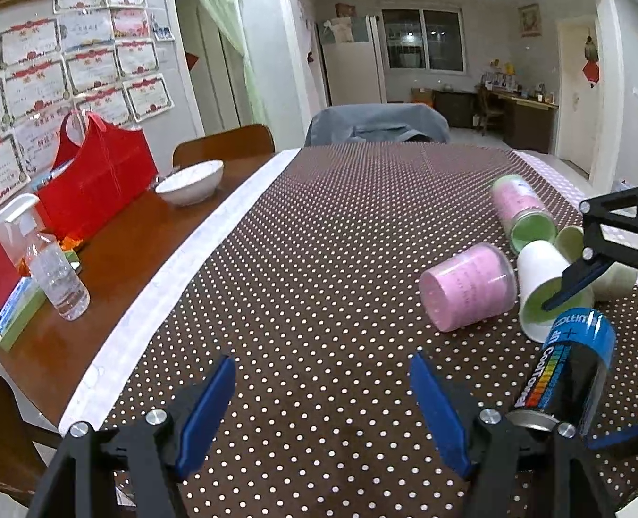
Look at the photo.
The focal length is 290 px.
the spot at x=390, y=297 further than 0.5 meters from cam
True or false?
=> False.
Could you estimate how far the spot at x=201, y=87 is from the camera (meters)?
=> That's 1.953 meters.
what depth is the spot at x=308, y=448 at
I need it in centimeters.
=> Roughly 16.9 centimeters from the viewpoint.
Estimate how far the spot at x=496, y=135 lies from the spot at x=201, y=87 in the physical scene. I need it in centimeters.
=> Roughly 408.3 centimeters in a straight line.
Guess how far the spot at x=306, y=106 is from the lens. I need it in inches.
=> The depth is 86.2 inches.
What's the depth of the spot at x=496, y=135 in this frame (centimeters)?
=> It's roughly 361.6 centimeters from the lens.
